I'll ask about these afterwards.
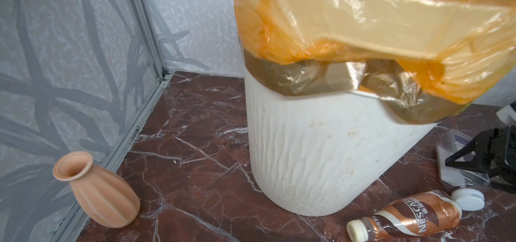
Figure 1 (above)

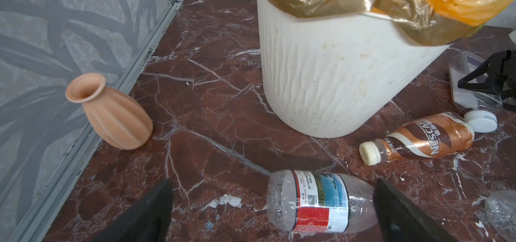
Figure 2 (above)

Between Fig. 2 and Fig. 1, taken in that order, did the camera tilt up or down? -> up
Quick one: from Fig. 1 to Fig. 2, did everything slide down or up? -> up
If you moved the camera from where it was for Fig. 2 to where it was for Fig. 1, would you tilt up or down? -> up
